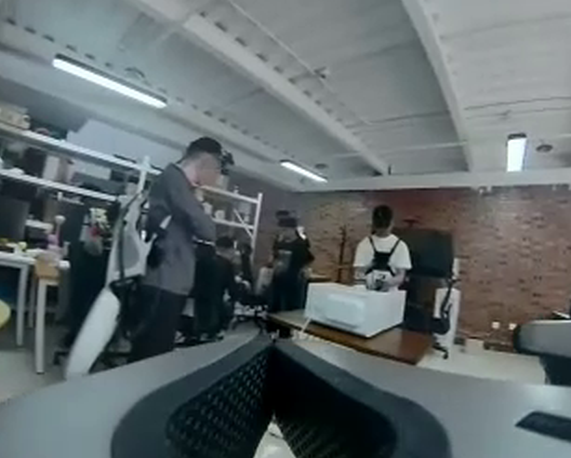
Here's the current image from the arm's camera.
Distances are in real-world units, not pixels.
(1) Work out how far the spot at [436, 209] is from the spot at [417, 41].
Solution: 3.04 m.
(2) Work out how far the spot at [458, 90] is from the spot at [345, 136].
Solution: 1.56 m.
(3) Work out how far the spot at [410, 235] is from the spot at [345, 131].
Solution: 1.84 m.
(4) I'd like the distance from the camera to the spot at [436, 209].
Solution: 4.27 m.
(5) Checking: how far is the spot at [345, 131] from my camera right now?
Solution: 3.59 m.
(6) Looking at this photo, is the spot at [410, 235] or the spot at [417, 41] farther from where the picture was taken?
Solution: The spot at [410, 235].
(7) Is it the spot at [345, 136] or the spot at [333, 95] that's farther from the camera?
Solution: The spot at [345, 136].
